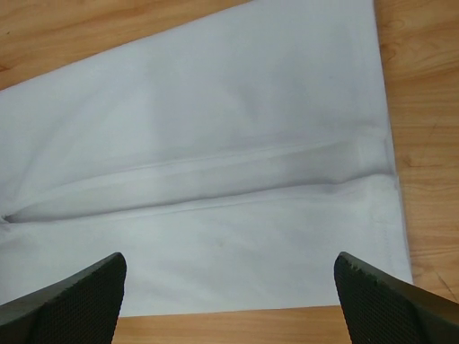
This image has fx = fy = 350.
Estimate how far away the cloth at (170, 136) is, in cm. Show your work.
Real span ≈ 23.5 cm
Edges: (164, 32), (181, 311)
Span in the image = √((181 - 164)² + (311 - 32)²) = 280 px
Distance = focal length × real span / span in the image = 350 × 23.5 / 280 = 29.4 cm
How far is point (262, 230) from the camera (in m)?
0.281
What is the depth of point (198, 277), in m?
0.303
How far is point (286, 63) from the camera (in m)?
0.253
